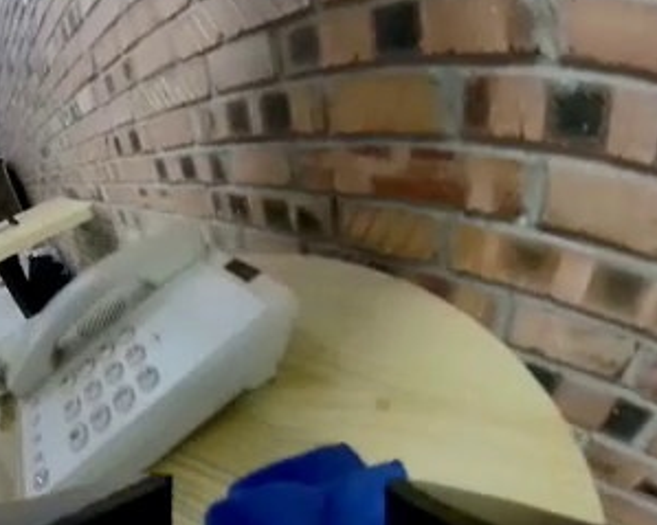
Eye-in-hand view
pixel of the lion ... no lion in this image
the round wooden table at x=447, y=361 z-depth ... 23.9 cm
dist point x=372, y=438 to point x=205, y=359 ... 11.1 cm
the white desk phone at x=119, y=361 depth from viewpoint ... 18.2 cm
